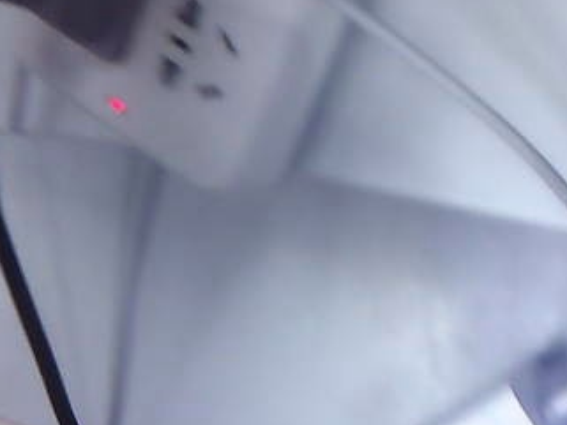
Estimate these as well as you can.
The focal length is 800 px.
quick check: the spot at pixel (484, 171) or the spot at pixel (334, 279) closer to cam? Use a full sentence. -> Comparing how far the spot at pixel (484, 171) and the spot at pixel (334, 279) are from the camera, the nearer is the spot at pixel (484, 171).
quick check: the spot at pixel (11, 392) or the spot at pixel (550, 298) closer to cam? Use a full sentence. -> Comparing how far the spot at pixel (11, 392) and the spot at pixel (550, 298) are from the camera, the nearer is the spot at pixel (550, 298).
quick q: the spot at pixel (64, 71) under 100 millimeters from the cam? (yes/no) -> no
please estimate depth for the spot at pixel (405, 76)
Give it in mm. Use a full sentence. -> The spot at pixel (405, 76) lies at roughly 207 millimeters from the camera.
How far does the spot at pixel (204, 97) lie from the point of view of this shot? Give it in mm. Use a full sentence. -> The estimated depth of the spot at pixel (204, 97) from the camera is 209 millimeters.
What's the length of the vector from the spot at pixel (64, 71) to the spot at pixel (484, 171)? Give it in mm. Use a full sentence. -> distance from the spot at pixel (64, 71) to the spot at pixel (484, 171) is roughly 121 millimeters
